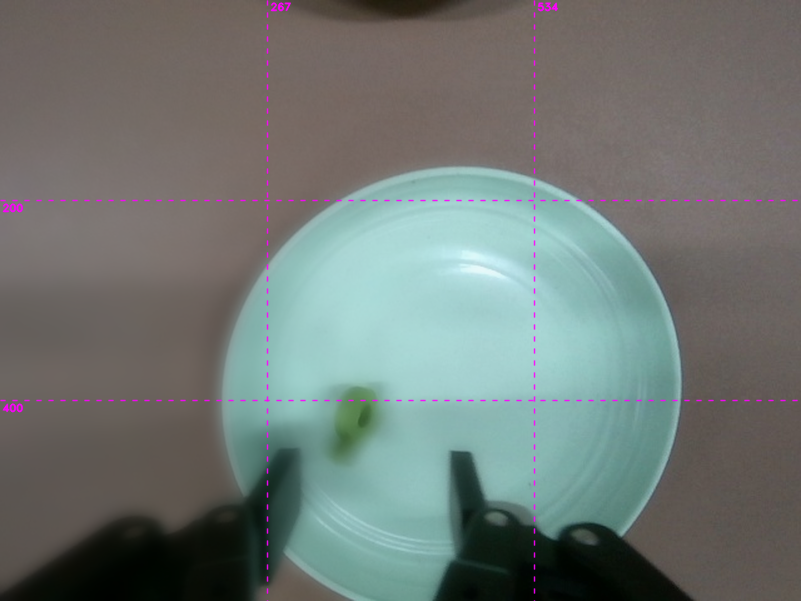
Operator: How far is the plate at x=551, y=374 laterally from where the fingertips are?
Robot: 79 mm right
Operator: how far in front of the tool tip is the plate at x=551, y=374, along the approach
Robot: approx. 66 mm
